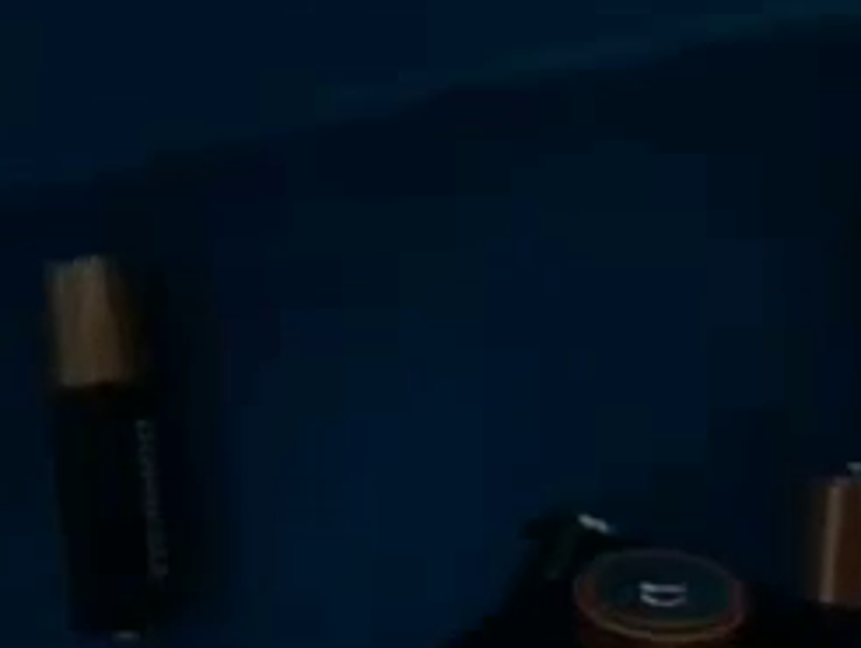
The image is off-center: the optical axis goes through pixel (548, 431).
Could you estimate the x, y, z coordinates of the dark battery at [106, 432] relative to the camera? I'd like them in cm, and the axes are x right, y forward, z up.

[-5.7, 14.6, 0.0]

